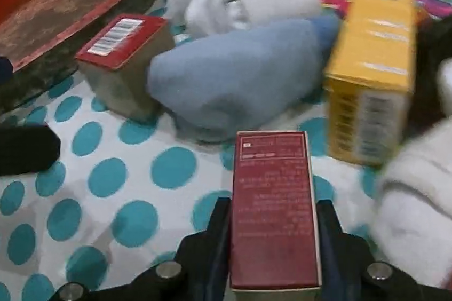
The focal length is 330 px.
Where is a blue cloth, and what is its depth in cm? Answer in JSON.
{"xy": [223, 85], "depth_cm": 14.2}
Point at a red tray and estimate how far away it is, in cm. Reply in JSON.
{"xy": [48, 12], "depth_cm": 32.0}
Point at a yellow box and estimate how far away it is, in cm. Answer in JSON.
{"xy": [372, 65], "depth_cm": 11.6}
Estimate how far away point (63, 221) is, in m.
0.140
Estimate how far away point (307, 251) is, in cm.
9.4
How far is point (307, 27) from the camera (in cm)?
15.5
